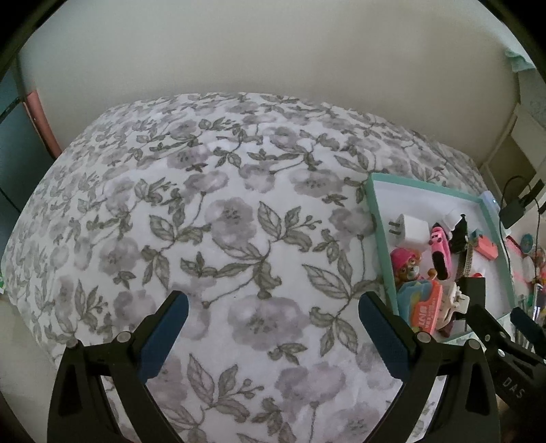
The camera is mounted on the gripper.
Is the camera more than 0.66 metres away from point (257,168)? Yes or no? no
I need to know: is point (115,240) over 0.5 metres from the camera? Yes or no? no
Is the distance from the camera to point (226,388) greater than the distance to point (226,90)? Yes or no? no
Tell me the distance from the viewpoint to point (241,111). 0.397 metres
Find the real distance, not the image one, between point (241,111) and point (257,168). 0.200 metres
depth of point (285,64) 0.399 metres
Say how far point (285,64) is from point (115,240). 0.530 metres
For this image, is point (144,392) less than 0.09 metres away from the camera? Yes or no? yes
